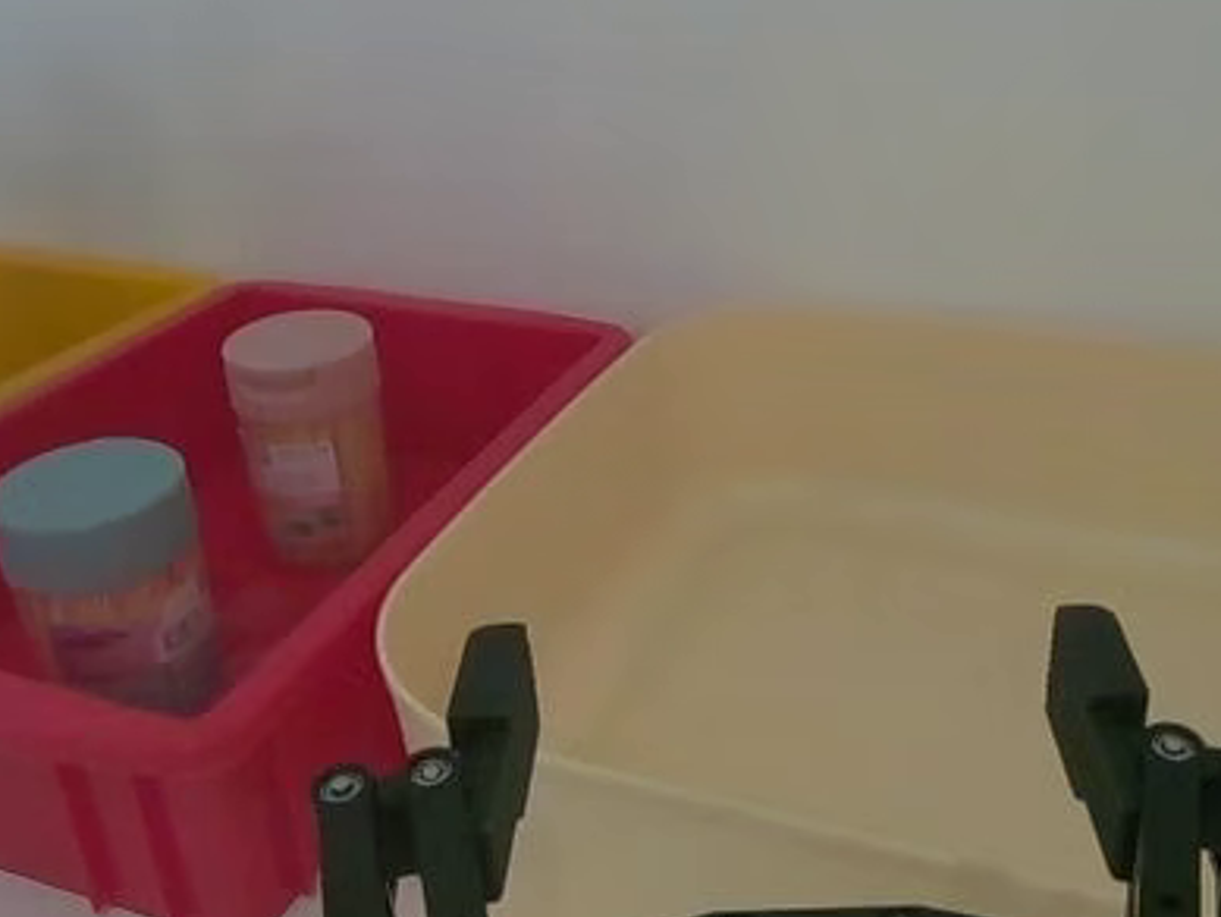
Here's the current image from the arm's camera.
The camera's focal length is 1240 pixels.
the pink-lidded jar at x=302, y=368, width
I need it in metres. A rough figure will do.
Something like 0.04 metres.
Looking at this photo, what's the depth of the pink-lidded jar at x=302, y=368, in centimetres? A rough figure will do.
The depth is 40 centimetres.
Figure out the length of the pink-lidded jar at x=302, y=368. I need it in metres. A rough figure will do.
Somewhere around 0.09 metres.
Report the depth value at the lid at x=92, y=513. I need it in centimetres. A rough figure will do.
Around 31 centimetres.
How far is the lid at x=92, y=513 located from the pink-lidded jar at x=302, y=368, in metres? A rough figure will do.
Estimated: 0.10 metres.
